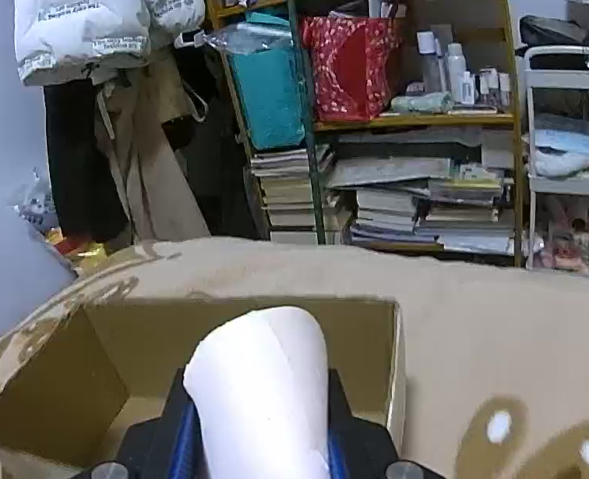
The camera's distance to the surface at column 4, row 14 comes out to 1110 mm.
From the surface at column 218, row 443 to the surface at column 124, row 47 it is 970 mm.
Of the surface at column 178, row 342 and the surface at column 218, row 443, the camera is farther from the surface at column 178, row 342.
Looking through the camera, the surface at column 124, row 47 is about 891 mm away.
